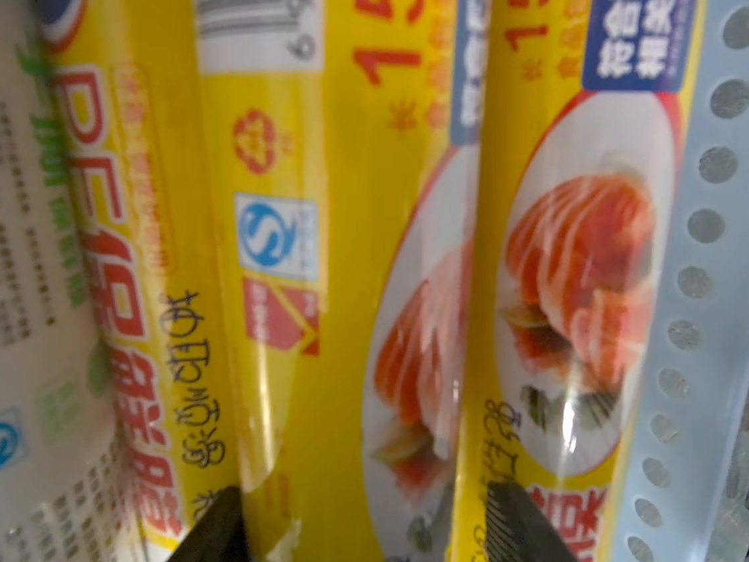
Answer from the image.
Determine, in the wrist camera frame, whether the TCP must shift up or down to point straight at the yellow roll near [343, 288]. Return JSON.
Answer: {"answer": "up"}
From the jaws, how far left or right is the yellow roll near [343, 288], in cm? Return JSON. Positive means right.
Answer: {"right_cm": -0.3}
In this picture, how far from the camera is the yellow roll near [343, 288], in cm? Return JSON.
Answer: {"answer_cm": 5.7}
